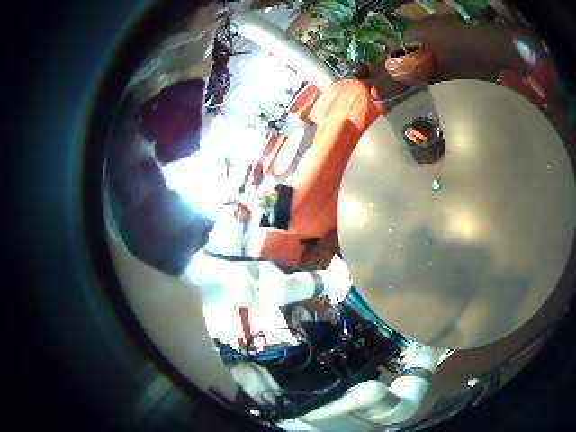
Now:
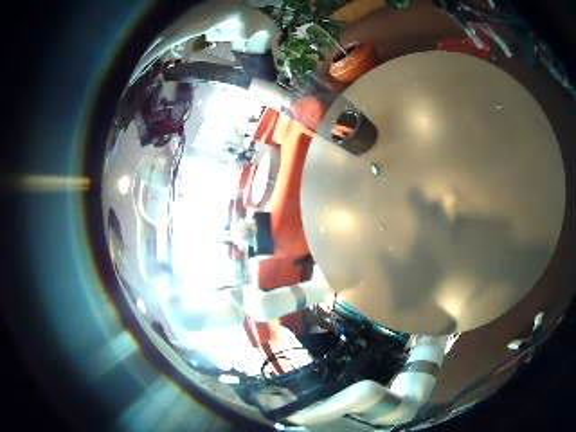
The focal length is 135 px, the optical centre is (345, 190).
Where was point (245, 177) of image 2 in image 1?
[271, 146]
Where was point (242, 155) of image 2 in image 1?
[271, 124]
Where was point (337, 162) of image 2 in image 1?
[396, 165]
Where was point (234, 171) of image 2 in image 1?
[261, 138]
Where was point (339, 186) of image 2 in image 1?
[391, 188]
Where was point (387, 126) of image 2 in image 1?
[455, 146]
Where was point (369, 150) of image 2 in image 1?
[434, 163]
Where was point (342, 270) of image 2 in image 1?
[370, 270]
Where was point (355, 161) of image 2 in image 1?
[416, 169]
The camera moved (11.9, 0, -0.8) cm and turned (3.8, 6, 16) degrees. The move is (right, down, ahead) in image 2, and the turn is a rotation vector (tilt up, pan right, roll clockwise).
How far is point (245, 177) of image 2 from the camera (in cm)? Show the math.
Match in image 1: (271, 146)
Lens distortion: too large to triangulate
Estimated depth ≈ 312.3 cm
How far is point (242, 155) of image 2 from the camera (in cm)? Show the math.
Match in image 1: (271, 124)
Lens distortion: too large to triangulate
Estimated depth ≈ 425.9 cm
